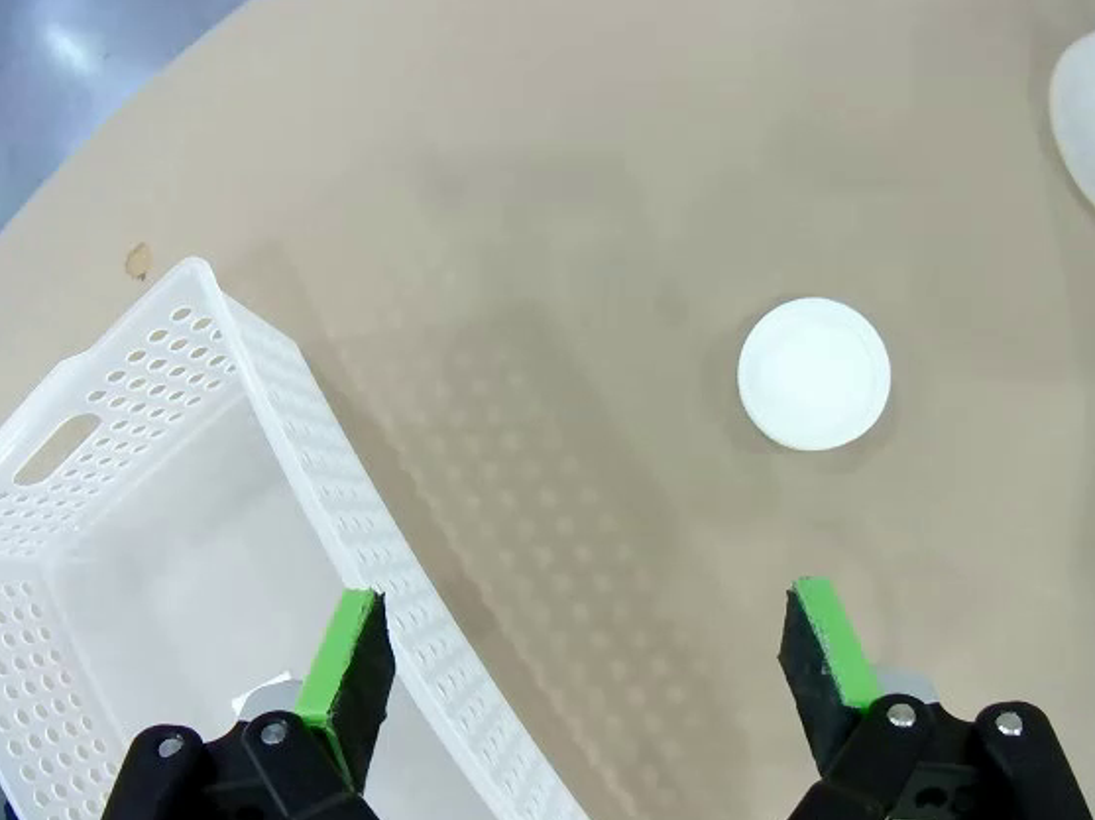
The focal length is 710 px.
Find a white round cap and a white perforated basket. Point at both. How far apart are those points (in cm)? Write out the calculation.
White round cap: at (814, 366), depth ≈ 24.2 cm
White perforated basket: at (168, 573), depth ≈ 26.3 cm
Gap in the image plane ≈ 27.5 cm
Depth gap = 26.3 − 24.2 = 2.1 cm
Distance = √(gap in the image plane² + depth gap²) = √(27.5² + 2.1²) = 27.6 cm
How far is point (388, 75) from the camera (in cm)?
28.3
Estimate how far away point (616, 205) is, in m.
0.265
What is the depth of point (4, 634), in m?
0.228
